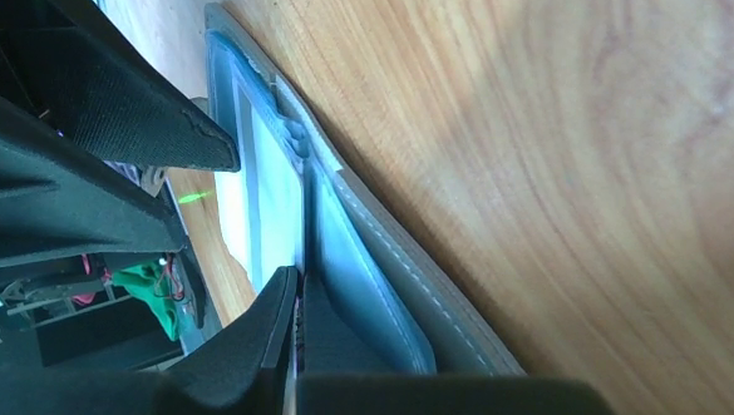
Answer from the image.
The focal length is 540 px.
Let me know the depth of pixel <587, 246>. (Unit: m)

Maybe 0.066 m.

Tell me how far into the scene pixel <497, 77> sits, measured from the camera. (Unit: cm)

Depth: 7.2 cm.

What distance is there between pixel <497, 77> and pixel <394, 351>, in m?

I'd say 0.057 m.

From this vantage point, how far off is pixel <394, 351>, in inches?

Close to 4.1 in.

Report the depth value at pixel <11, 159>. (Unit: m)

Approximately 0.137 m.

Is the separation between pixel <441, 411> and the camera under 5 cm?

yes

